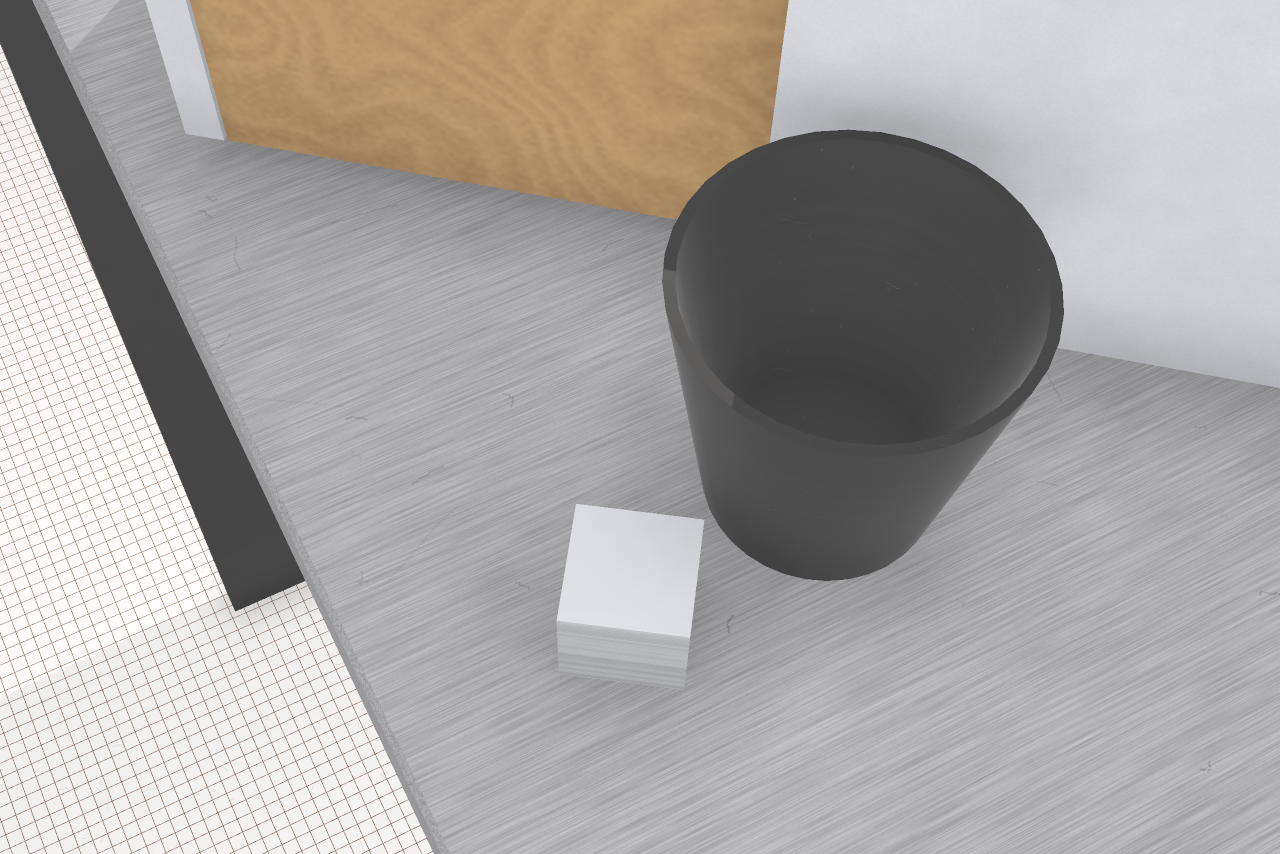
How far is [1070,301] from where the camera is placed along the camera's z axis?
47.4 cm

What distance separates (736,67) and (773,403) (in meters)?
0.092

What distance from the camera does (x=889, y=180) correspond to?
0.424m

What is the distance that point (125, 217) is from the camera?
1032 millimetres

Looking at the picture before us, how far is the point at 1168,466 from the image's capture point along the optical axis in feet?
1.552

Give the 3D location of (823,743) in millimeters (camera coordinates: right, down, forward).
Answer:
(46, 79, 429)

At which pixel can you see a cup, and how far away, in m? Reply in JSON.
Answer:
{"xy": [852, 340], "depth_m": 0.468}

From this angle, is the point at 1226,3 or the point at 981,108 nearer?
the point at 1226,3

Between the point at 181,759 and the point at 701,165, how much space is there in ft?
3.473

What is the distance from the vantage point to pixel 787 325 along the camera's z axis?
463mm

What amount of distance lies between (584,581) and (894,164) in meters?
0.126

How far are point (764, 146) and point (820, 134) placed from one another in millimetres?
14

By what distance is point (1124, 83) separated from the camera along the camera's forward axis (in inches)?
15.81

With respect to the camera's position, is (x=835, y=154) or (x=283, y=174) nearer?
(x=835, y=154)

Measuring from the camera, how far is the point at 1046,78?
405 millimetres

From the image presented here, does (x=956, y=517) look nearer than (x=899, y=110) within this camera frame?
No

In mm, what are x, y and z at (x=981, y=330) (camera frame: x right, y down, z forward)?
(85, -24, 430)

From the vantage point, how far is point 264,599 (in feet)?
4.850
